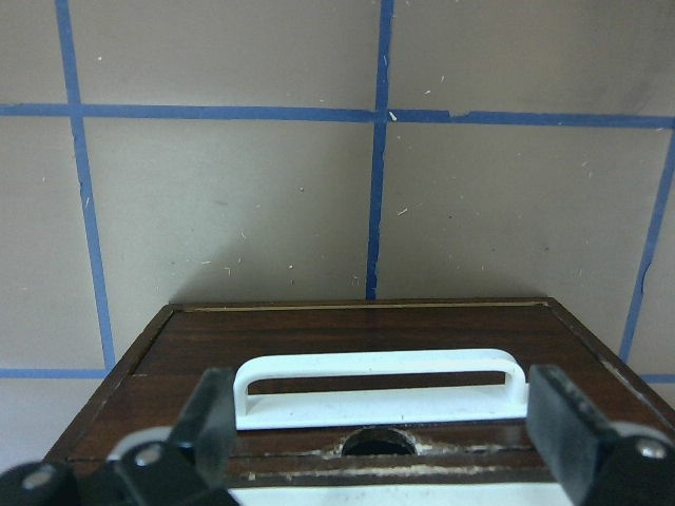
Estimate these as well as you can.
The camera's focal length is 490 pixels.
How far do the fingertips need to slide left or right to match up with the white bar handle located at (477, 401)? [cm] Just the number. Positive means left. -> -6.2
What distance along the pointing axis separates the jaws from the white bar handle located at (477, 401)? [cm] Just the number. -> 11.6
